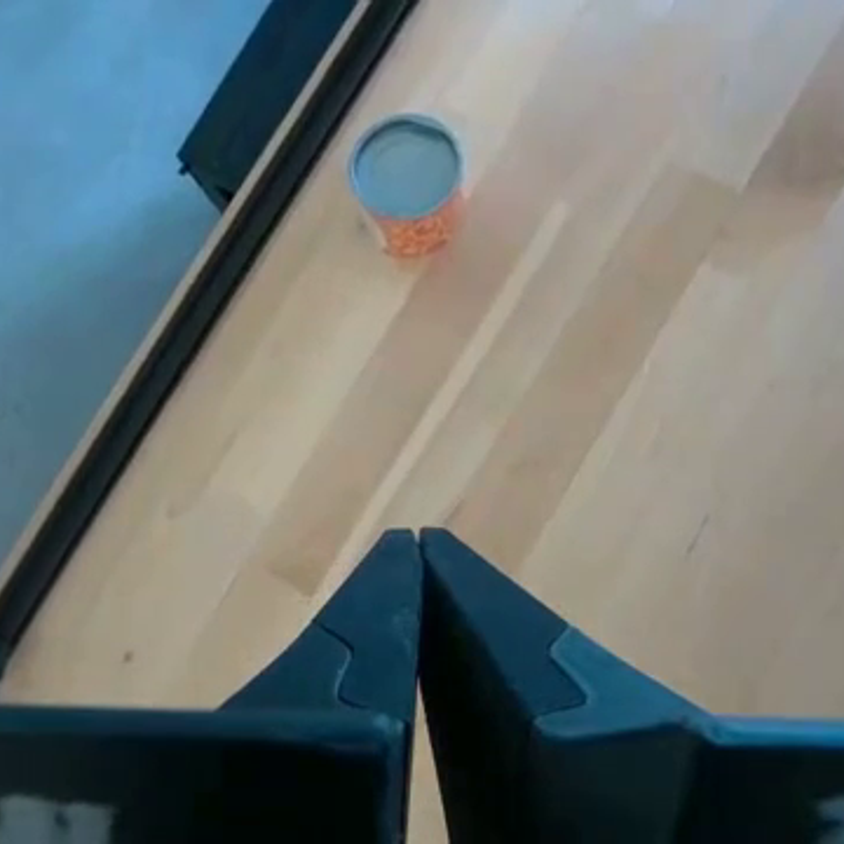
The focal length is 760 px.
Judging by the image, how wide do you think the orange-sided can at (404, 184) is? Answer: 6.0 cm
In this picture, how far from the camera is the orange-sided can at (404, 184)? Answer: 43.1 cm
